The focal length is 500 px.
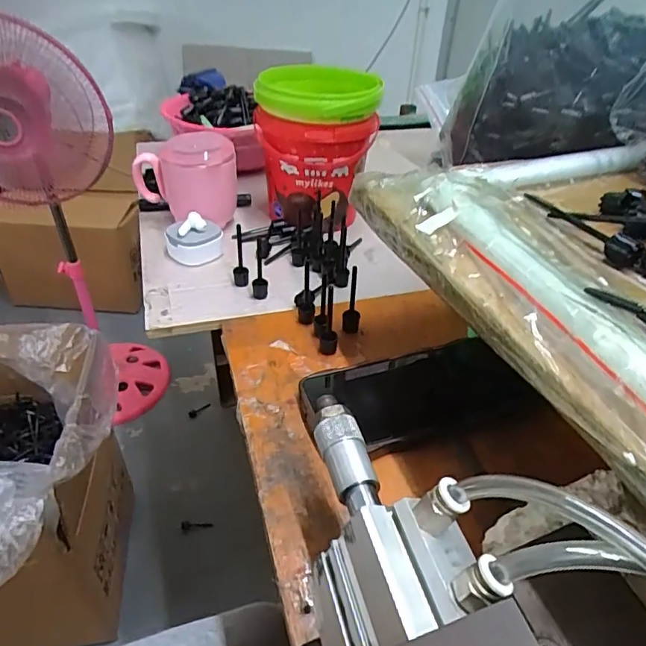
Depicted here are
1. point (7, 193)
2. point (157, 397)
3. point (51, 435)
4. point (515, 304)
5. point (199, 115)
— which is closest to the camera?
point (515, 304)

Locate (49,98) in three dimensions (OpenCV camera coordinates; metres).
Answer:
(-0.490, -0.402, 0.900)

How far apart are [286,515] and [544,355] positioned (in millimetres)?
177

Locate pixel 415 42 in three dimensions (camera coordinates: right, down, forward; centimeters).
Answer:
(29.2, -88.2, 158.2)

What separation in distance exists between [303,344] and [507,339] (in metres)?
0.217

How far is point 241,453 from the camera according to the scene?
1131mm

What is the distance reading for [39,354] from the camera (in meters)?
0.809

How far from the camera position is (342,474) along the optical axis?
0.242 m

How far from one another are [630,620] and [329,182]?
44.6cm

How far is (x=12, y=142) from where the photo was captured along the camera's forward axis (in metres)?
0.862

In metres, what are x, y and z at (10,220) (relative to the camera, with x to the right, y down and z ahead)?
(-0.900, -0.296, 1.448)

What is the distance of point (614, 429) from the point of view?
18.7cm

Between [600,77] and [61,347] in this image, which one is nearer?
[600,77]

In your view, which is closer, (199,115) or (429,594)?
(429,594)

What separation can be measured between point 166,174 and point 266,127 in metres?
0.118

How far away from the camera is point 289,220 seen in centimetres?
56.3

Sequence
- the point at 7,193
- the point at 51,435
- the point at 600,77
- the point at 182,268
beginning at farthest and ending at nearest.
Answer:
the point at 7,193, the point at 51,435, the point at 182,268, the point at 600,77

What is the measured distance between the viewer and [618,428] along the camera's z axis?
7.32 inches

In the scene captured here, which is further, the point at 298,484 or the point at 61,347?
the point at 61,347

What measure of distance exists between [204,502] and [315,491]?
84.5 cm

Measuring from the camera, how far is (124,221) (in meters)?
1.389

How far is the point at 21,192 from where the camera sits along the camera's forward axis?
3.269ft

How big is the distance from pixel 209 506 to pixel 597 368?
1.004 metres
